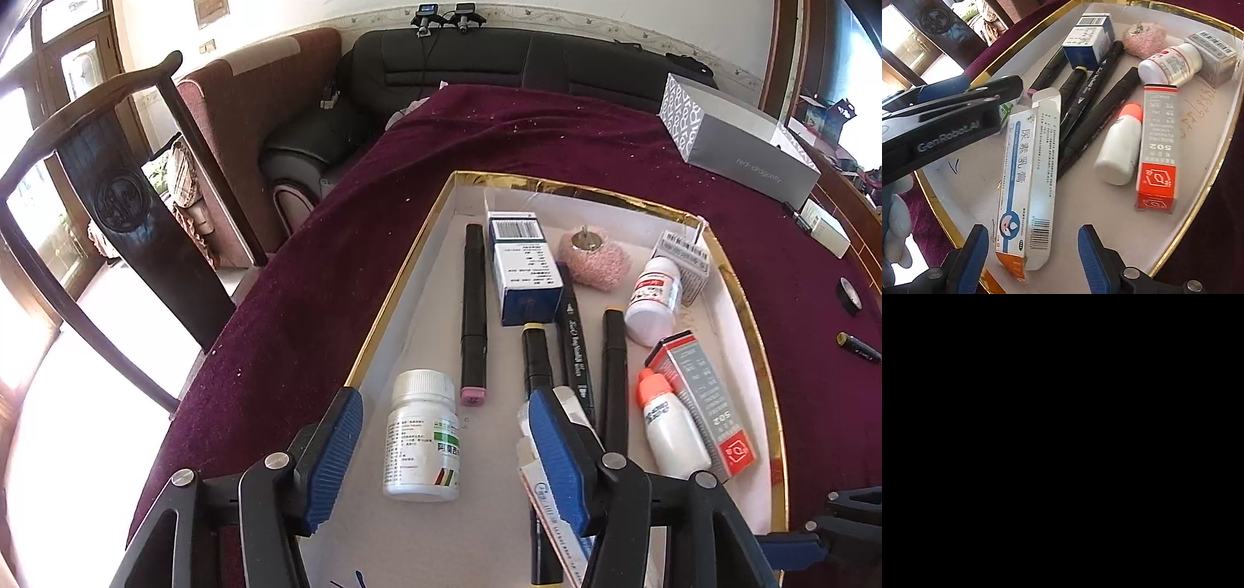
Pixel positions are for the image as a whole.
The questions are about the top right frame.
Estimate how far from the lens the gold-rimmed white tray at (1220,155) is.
10.7 centimetres
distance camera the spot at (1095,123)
14.4 centimetres
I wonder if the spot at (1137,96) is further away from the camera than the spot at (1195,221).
yep
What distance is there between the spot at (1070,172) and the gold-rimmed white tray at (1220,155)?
9.6 centimetres
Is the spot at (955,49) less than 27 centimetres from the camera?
nope
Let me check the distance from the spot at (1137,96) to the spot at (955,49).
56.3 centimetres
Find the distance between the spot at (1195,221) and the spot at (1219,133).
5.9 centimetres
